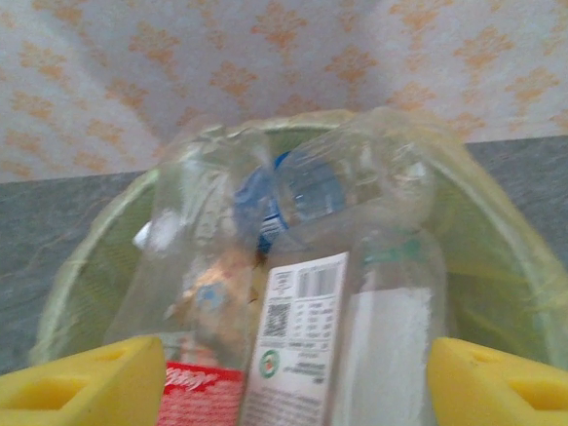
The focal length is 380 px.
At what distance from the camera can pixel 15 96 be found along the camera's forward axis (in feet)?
1.654

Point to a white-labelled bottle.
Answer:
[306, 361]

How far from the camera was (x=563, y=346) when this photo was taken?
15.6 cm

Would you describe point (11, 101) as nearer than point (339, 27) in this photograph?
No

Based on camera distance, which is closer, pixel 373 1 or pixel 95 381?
pixel 95 381

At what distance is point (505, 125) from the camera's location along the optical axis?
1.650 ft

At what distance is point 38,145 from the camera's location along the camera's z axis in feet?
1.951

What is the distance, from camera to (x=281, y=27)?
397 millimetres

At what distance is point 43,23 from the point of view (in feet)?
1.341

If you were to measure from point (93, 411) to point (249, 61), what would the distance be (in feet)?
1.403

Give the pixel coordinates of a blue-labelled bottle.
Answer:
(316, 190)

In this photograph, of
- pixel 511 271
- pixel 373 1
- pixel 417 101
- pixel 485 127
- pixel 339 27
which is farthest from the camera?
pixel 485 127

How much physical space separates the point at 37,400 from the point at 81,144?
0.597 meters

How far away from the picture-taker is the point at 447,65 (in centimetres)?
42.8

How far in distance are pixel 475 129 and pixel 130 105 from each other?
46.9 centimetres

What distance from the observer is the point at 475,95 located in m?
0.462

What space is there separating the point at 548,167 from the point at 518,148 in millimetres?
44

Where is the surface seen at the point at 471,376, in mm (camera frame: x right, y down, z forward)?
(36, 31, 71)

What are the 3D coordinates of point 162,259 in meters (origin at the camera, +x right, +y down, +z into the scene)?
(-0.063, 0.024, 0.199)
